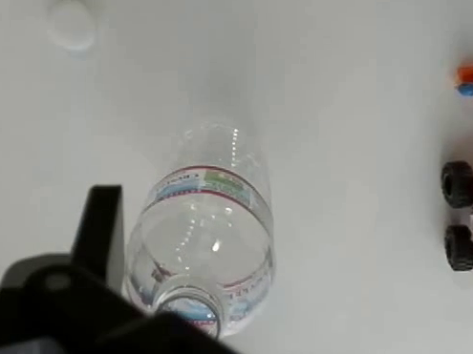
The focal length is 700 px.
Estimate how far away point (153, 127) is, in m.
0.428
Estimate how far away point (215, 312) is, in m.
0.246
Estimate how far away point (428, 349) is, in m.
0.450
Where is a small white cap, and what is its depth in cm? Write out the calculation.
Pixel: (72, 24)
Edges: (53, 2), (89, 46)
Apparent size = sqrt((89 - 53)^2 + (46 - 2)^2) = 57 px
Actual size: about 3.4 cm
Distance from the camera = focal length * actual size / apparent size = 700 * 3.4 / 57 = 41.8 cm
